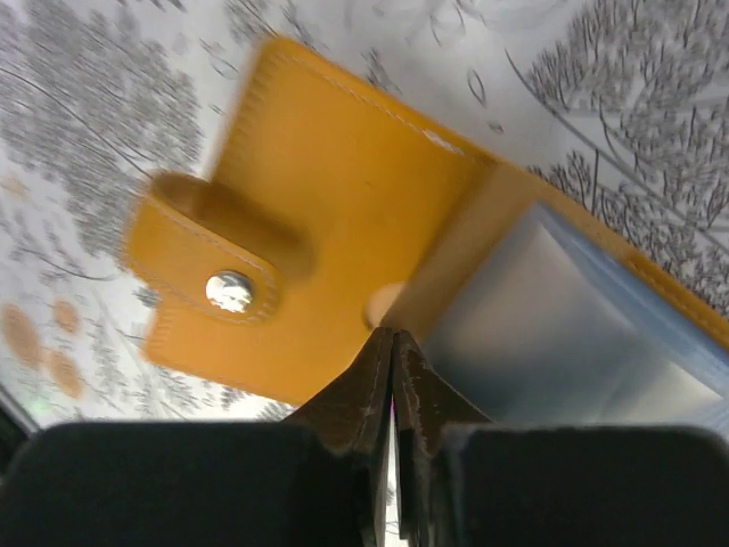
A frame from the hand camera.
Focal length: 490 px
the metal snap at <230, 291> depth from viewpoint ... 115 millimetres
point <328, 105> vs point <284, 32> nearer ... point <328, 105>
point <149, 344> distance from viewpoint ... 145 millimetres
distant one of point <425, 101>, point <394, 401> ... point <425, 101>
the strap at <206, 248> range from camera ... 113 millimetres
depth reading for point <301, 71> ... 104 millimetres
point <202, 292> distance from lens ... 118 millimetres
